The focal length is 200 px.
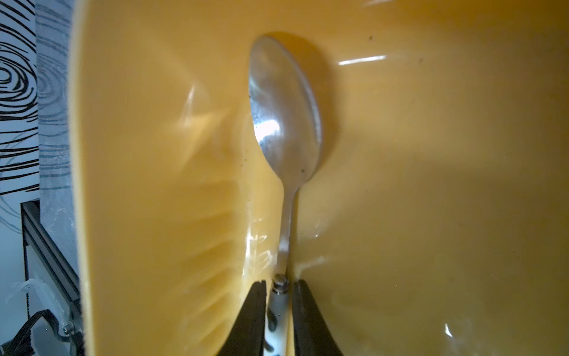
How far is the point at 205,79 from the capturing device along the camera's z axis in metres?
0.075

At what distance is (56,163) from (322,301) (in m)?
0.346

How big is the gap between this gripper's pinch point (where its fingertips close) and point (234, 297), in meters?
0.030

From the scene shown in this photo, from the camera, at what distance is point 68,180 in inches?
9.29

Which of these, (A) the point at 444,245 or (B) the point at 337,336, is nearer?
(A) the point at 444,245

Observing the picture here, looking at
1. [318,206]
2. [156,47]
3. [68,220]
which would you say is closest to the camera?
[156,47]

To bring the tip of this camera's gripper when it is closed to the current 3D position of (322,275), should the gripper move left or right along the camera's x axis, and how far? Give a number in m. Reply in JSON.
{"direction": "right", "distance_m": 0.019}

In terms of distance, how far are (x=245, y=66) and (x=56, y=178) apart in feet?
1.060

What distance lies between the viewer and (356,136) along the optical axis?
0.073m

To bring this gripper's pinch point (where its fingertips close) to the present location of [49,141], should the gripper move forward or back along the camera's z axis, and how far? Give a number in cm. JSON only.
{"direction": "forward", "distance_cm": 15.8}

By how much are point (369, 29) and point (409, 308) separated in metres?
0.092

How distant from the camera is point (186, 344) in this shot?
9.5cm

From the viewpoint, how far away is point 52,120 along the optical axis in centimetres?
24.2

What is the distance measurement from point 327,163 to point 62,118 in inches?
12.16

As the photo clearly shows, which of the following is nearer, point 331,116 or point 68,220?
point 331,116

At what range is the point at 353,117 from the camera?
72 mm

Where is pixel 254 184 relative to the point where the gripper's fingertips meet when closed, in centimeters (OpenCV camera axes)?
(-1.2, -4.8, 0.2)

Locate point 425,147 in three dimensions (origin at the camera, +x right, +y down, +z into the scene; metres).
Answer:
(0.048, -0.009, 0.065)

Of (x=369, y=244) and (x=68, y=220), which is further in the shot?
(x=68, y=220)

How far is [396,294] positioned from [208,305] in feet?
0.285

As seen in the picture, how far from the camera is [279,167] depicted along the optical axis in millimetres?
87

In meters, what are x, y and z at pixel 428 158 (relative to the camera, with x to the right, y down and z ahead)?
(0.049, -0.006, 0.065)

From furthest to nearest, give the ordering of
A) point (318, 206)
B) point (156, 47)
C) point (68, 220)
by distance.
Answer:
point (68, 220)
point (318, 206)
point (156, 47)

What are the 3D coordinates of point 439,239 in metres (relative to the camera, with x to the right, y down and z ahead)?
(0.055, 0.020, 0.068)

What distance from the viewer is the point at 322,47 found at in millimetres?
69

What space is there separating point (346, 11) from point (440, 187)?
0.201ft

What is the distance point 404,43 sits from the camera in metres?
0.061
